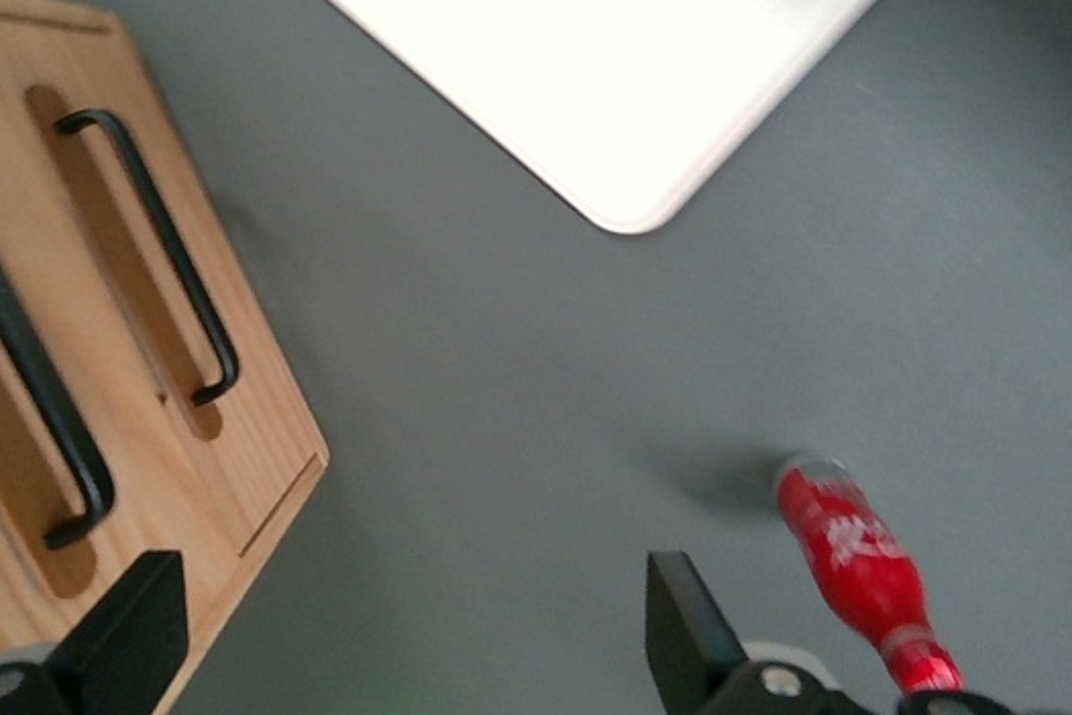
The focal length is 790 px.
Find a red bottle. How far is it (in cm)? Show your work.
Pixel: (865, 573)
Edges: (830, 606), (906, 551)
Apparent size = √((906 − 830)² + (606 − 551)²) = 94 px
True size ≈ 5.3 cm
Distance = focal length × true size / apparent size = 790 × 5.3 / 94 = 44.5 cm
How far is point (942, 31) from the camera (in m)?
0.461
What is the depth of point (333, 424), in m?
0.580
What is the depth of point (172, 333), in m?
0.428
